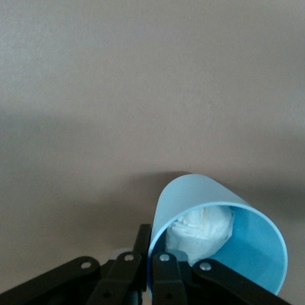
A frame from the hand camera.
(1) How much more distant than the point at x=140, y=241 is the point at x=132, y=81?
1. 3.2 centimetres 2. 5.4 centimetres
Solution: 2.
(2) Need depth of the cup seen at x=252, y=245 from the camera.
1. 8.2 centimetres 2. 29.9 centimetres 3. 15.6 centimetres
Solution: 3.
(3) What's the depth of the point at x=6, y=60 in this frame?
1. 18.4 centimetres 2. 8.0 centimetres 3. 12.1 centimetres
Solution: 1.
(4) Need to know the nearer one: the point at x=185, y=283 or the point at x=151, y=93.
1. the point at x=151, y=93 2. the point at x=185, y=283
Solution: 2.
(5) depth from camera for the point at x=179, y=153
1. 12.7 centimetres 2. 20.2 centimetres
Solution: 2.
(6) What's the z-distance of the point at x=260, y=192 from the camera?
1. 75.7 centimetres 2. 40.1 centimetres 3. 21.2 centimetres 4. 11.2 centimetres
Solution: 3.
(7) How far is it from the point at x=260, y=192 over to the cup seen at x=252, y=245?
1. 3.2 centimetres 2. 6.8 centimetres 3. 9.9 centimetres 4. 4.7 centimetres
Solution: 2.
